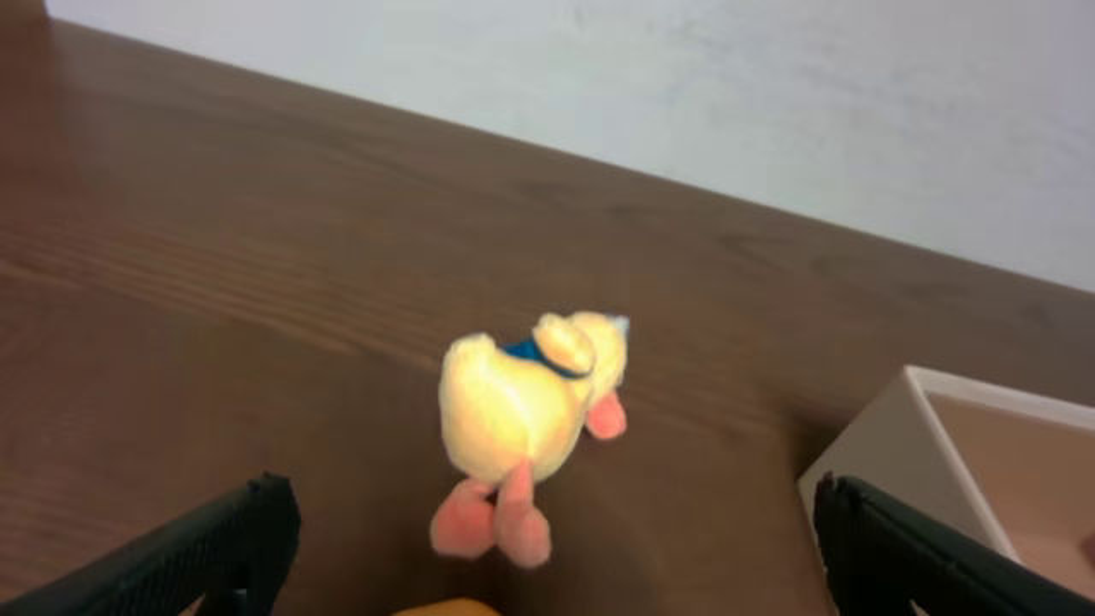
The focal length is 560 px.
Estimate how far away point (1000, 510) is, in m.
0.318
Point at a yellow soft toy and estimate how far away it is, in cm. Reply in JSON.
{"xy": [526, 390], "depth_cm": 24.3}
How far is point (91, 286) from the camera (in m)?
0.311
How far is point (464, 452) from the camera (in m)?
0.245
